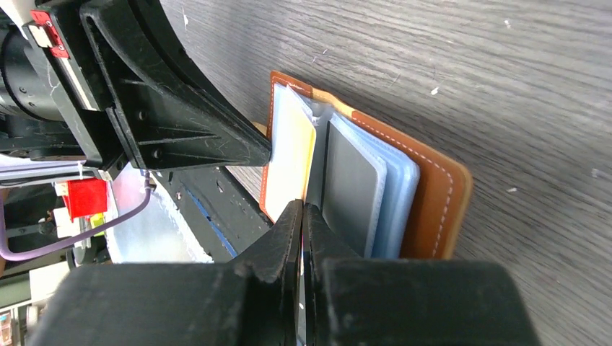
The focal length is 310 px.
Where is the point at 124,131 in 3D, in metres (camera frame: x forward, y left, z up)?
(0.180, 0.106, 0.025)

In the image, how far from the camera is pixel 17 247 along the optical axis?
1099 mm

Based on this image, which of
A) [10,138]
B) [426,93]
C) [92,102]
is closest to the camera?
[426,93]

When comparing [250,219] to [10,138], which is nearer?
[250,219]

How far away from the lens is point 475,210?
12.5 cm

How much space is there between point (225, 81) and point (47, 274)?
136.97 inches

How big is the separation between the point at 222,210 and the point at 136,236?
1.183 ft

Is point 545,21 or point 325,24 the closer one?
point 545,21

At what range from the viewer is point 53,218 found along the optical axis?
1.158 metres

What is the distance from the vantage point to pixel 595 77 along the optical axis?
0.094 metres

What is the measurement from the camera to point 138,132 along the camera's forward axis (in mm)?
183

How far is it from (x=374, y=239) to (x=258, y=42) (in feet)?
0.536

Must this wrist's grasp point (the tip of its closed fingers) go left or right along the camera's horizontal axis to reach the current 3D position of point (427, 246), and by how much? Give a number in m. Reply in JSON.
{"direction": "right", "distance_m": 0.045}

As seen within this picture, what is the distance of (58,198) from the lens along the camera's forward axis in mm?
1201

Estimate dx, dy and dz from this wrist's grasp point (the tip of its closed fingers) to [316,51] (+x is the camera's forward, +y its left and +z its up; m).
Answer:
(0.029, -0.008, 0.087)

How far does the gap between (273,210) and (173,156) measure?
7.5 cm

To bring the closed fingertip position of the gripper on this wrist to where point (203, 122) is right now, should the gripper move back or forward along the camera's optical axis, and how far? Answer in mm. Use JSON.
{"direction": "forward", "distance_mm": 37}

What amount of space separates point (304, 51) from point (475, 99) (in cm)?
10.3

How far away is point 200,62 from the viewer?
11.40 inches

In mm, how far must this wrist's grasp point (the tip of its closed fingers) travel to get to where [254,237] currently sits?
122

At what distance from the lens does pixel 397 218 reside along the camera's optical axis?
0.113 metres

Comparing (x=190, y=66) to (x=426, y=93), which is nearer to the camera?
(x=426, y=93)

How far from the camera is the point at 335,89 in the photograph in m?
0.171

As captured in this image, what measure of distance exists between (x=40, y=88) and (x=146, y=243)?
1.331 feet

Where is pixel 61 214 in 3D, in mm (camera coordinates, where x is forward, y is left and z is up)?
(1144, 912, -150)

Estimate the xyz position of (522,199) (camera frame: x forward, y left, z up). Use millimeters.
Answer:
(112, -78, -9)

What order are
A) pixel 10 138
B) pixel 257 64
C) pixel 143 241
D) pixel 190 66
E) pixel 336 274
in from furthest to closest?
pixel 143 241 → pixel 10 138 → pixel 257 64 → pixel 190 66 → pixel 336 274
